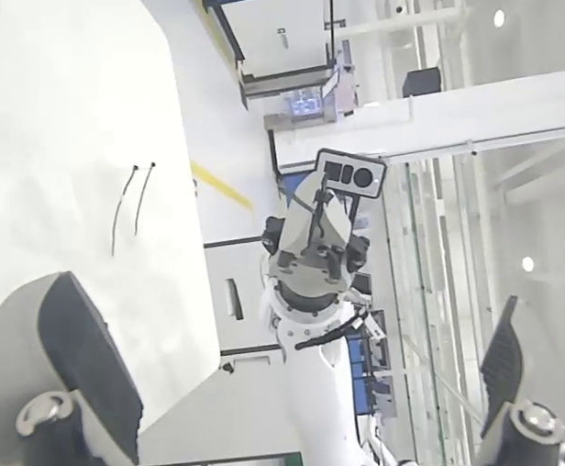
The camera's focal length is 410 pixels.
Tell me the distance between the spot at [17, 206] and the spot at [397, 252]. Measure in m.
About 4.58 m
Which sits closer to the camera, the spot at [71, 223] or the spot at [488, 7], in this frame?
The spot at [71, 223]
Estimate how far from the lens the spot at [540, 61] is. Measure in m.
About 3.51 m
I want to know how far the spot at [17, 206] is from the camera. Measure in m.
About 0.33 m
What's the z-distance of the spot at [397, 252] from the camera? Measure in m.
About 4.63 m
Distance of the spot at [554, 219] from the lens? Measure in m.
About 3.68 m
